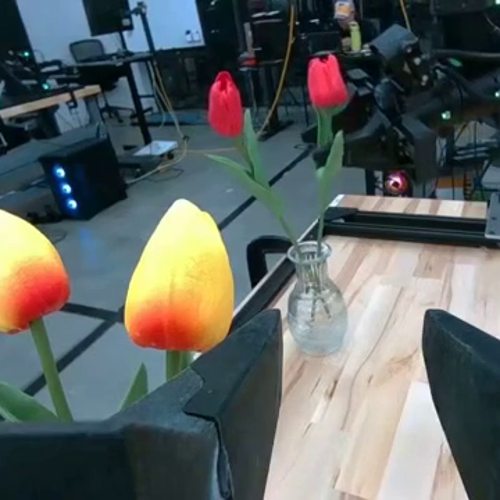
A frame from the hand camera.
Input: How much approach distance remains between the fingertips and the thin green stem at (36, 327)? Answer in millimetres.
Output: 38
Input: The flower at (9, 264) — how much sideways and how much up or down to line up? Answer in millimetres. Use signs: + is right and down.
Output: (-108, -3)
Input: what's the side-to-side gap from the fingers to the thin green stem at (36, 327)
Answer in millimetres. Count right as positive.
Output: -104
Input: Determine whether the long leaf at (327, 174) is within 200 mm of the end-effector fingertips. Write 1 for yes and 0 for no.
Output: 0
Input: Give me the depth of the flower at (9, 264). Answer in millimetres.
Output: 144
